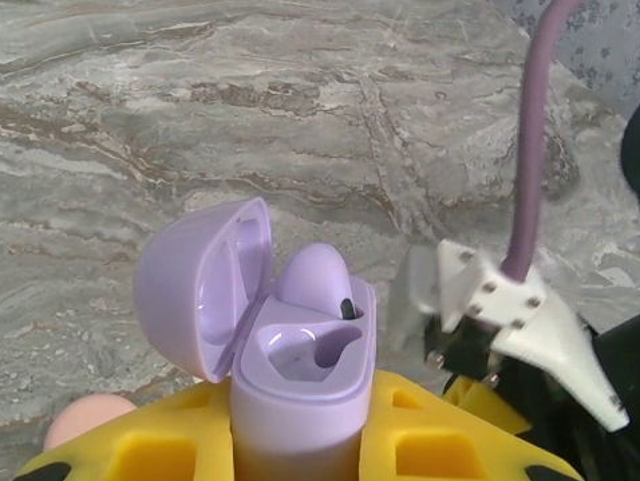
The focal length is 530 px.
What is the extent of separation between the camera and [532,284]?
166 mm

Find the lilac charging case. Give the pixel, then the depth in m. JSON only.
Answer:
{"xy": [301, 359], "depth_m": 0.084}

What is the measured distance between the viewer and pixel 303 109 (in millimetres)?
461

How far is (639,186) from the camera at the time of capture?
140 millimetres

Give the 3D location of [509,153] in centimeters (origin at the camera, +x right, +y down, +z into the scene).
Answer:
(18.5, -8.6, 52.2)

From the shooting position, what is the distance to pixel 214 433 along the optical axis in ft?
0.23

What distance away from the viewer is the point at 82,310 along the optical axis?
30.0cm

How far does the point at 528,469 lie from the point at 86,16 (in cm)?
49.3

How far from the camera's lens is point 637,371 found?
0.621ft

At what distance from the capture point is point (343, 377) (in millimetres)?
74

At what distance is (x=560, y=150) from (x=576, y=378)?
429mm

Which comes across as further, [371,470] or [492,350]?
[492,350]

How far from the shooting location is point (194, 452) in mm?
68

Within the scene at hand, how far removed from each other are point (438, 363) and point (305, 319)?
4.22 inches

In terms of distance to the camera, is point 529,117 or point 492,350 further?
point 492,350

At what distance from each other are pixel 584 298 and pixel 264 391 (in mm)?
435

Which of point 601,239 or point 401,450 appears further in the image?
point 601,239

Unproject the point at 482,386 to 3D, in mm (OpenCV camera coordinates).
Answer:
(71, 63, 237)
